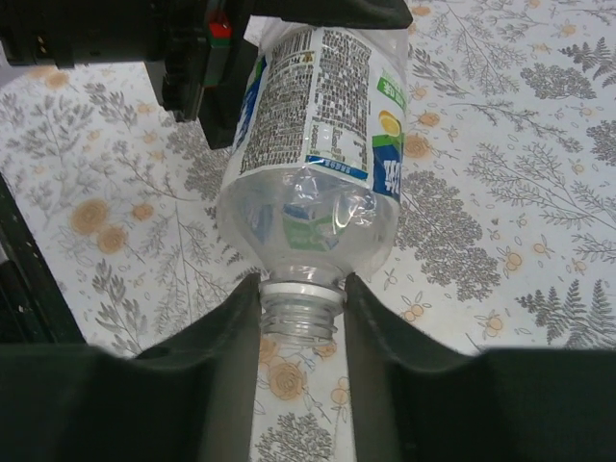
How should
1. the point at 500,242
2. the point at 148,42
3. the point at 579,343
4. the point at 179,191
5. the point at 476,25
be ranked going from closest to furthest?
the point at 148,42, the point at 579,343, the point at 500,242, the point at 179,191, the point at 476,25

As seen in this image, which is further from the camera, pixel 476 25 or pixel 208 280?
pixel 476 25

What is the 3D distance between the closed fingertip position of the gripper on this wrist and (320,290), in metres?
0.026

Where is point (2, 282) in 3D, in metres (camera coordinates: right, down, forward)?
(-0.292, 0.045, 0.357)

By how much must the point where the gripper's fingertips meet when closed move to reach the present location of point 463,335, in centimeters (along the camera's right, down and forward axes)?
(12.3, 6.0, 14.6)

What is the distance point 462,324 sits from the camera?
29.9 cm

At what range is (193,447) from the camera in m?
0.063

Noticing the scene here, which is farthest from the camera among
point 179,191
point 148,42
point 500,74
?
point 500,74

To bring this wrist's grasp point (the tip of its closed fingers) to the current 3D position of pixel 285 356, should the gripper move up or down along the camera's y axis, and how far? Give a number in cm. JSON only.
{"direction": "down", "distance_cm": 7.8}

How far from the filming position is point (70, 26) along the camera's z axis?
5.17 inches

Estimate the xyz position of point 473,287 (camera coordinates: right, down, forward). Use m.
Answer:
(0.136, 0.043, 0.311)

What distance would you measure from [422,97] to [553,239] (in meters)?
0.193

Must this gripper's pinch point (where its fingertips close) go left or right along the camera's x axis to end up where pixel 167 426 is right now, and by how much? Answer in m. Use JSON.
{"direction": "left", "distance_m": 0.019}

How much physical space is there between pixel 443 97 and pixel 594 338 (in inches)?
10.37

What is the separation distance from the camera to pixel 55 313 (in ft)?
1.110

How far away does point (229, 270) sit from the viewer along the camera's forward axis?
1.106 ft

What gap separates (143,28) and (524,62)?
41.8 cm

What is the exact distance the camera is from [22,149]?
0.424 metres

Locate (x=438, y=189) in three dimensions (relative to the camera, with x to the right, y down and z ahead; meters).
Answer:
(0.122, -0.043, 0.353)

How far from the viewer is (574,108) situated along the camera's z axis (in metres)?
0.379

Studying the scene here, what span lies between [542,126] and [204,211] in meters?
0.344

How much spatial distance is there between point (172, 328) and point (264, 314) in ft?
0.725

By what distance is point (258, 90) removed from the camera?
0.483ft

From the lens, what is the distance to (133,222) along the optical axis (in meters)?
0.369

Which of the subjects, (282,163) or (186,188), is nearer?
(282,163)

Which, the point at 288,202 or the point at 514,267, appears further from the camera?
the point at 514,267

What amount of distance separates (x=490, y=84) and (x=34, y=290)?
0.503 meters
